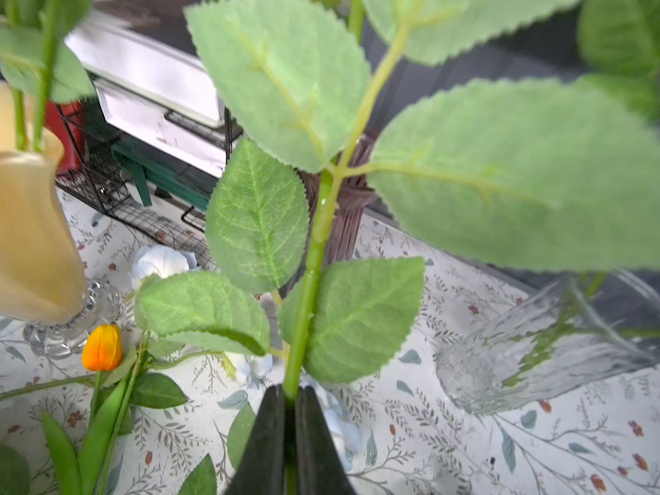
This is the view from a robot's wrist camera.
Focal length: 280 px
Is the distance from the camera to the orange bud at pixel (102, 347) smaller than the distance from the camera to the spot at (175, 368)? Answer in JSON. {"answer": true}
Could you estimate how far the spot at (571, 362) is from the camera in m? Answer in JSON. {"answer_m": 0.250}
The spot at (203, 394) vs the spot at (276, 55): is the first one nearer the camera? Answer in JSON. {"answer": false}
How far away does the spot at (27, 34) sit from the point where this was shot in m? Answer in JSON. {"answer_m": 0.118}
